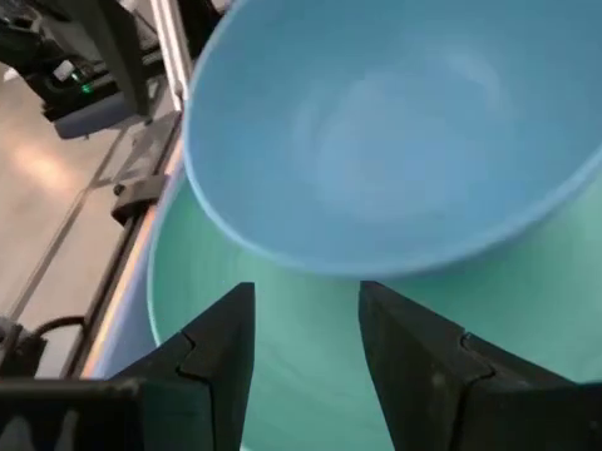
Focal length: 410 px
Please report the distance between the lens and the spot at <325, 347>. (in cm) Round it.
About 17 centimeters.

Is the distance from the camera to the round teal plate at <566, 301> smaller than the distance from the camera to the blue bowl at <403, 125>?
Yes.

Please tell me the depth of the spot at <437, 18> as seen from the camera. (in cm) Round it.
About 18 centimeters.

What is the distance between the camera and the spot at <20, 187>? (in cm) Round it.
About 263 centimeters.

